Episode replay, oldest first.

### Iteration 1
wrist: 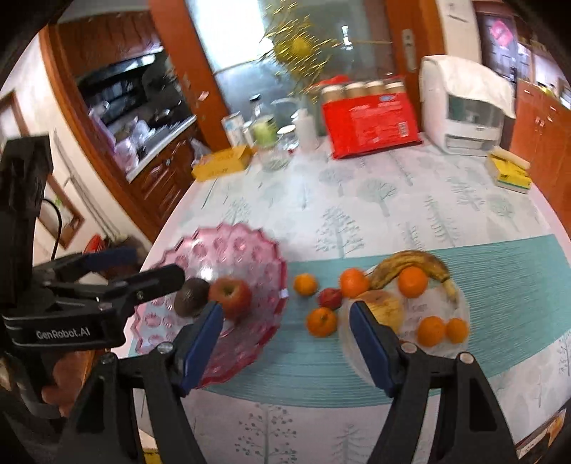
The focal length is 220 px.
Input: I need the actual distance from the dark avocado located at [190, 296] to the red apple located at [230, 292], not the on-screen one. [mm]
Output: Approx. 74 mm
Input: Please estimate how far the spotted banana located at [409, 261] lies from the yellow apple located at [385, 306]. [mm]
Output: Approx. 102 mm
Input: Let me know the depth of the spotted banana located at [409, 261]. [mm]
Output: Approx. 285 mm

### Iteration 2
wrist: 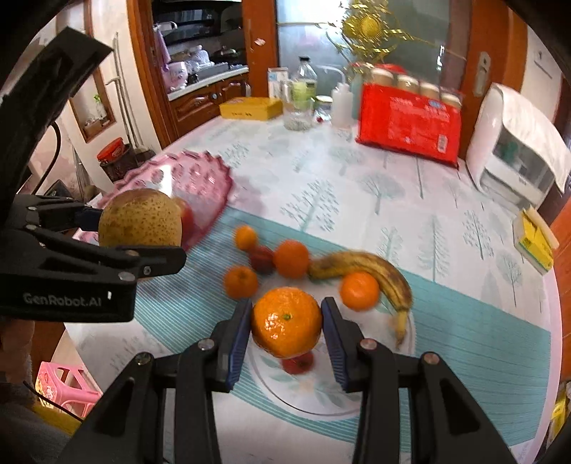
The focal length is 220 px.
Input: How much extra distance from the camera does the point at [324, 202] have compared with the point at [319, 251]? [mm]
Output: Approx. 57 mm
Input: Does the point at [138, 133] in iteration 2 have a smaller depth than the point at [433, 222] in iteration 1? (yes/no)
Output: No
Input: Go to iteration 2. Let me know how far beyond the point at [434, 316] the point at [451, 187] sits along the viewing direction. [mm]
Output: Approx. 159 mm

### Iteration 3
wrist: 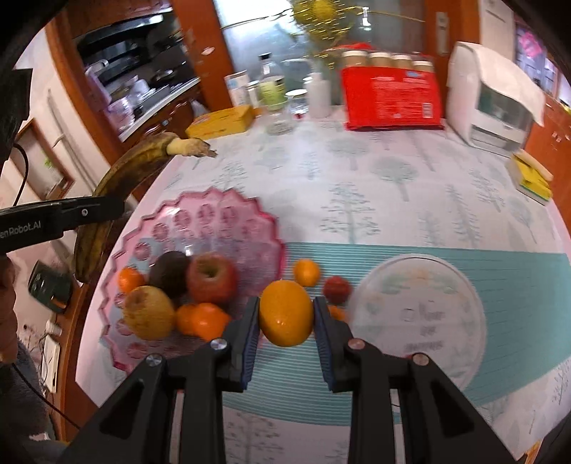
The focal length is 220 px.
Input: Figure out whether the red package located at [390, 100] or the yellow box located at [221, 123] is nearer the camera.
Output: The red package
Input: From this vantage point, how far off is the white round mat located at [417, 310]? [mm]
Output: Approx. 224 mm
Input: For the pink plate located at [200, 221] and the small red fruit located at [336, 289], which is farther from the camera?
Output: The pink plate
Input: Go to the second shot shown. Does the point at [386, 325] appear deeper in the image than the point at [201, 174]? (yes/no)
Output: No

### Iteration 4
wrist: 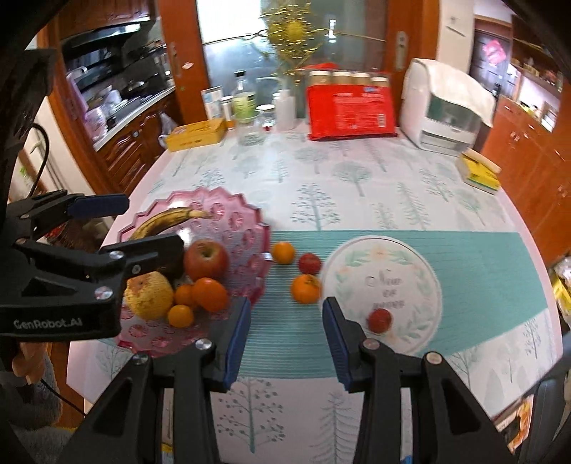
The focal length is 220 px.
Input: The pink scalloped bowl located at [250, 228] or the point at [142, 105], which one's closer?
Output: The pink scalloped bowl located at [250, 228]
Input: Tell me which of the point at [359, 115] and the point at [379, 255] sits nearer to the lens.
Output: The point at [379, 255]
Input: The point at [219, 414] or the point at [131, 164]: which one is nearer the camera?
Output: The point at [219, 414]
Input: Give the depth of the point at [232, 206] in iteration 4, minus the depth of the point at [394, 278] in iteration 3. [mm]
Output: 75 mm
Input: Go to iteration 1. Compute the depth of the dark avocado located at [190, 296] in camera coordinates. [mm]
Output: Approx. 314 mm
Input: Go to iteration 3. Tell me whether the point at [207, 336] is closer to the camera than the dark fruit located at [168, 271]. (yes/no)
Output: Yes
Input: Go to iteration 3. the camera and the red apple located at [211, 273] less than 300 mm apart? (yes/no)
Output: Yes
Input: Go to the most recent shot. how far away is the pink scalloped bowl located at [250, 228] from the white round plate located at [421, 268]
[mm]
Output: Approx. 282 mm
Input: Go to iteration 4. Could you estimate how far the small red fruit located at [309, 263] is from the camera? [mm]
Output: Approx. 301 mm
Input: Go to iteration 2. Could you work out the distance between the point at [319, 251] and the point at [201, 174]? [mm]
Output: Approx. 235 mm
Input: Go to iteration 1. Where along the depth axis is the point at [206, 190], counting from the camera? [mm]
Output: Approx. 625 mm
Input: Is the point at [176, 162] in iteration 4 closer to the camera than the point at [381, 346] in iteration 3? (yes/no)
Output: No
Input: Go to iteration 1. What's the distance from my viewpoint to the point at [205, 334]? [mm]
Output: Approx. 81 mm
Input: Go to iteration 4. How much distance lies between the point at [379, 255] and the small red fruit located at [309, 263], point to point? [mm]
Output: Approx. 123 mm
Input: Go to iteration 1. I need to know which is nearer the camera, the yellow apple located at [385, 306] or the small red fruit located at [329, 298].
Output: The yellow apple
